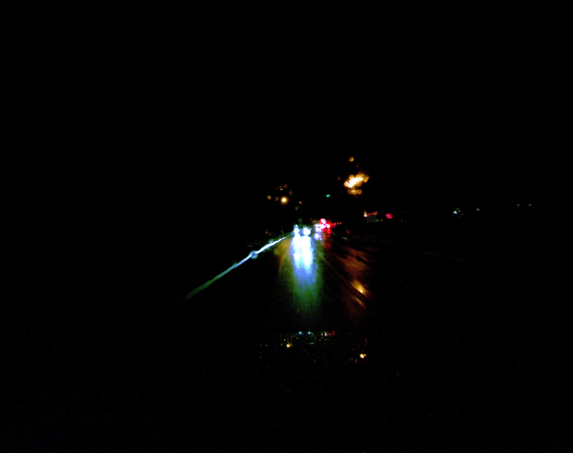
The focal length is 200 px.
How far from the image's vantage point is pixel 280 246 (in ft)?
57.6

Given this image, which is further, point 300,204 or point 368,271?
point 300,204

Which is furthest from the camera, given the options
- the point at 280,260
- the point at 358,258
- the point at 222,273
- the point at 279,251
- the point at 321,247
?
the point at 321,247

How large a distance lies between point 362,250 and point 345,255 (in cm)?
285

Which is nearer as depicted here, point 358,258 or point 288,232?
point 358,258

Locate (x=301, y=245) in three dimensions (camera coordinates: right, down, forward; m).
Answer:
(1.65, 2.02, 24.16)

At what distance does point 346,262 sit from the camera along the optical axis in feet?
38.2

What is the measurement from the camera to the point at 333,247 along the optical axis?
65.6ft

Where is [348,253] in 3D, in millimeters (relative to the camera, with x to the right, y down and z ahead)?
(4606, 1876, 15105)

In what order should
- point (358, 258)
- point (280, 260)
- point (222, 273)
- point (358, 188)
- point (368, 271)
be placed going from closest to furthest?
point (222, 273)
point (368, 271)
point (280, 260)
point (358, 258)
point (358, 188)

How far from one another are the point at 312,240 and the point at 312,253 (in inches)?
635

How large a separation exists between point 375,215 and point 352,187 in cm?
5006

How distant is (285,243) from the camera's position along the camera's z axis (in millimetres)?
20365

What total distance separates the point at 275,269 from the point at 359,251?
10104 mm

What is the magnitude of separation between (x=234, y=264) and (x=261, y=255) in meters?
4.21

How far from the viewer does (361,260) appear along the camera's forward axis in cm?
1204

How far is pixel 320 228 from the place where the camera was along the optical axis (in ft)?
255

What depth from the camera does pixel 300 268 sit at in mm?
10077

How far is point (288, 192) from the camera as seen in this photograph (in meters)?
58.3

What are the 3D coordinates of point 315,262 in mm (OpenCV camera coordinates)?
(1658, 1986, 11968)

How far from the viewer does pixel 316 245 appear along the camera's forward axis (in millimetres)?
23000

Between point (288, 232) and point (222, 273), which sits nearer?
point (222, 273)

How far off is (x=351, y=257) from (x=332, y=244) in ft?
34.2
